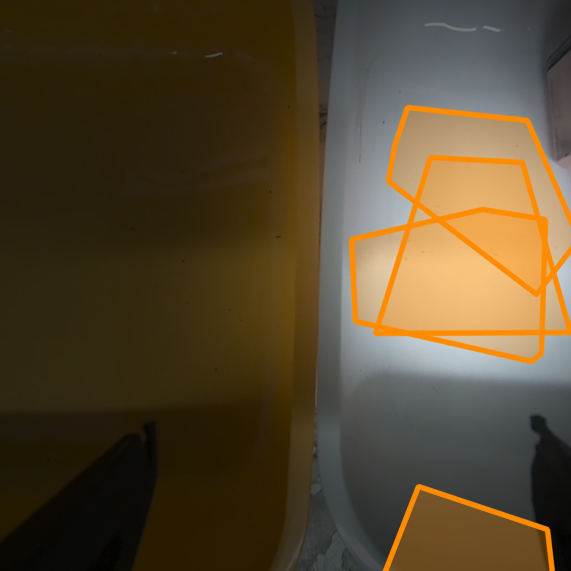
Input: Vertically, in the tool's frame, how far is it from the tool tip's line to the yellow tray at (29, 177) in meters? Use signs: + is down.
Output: -0.021
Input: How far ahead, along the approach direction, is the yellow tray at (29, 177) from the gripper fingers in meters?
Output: 0.126
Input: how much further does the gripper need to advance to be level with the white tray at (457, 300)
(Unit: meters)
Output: 0.095
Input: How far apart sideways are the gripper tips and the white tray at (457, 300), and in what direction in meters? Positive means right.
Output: 0.061
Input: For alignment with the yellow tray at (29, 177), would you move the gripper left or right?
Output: left
